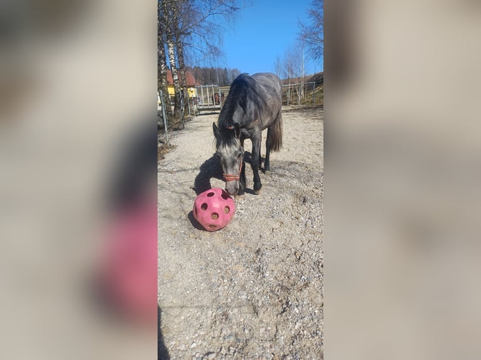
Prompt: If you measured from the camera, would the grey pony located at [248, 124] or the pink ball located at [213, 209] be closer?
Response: It's the pink ball.

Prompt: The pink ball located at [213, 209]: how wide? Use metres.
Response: 0.351 m

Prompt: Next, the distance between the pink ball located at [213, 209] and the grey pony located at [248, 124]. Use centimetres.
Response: 124.2 cm

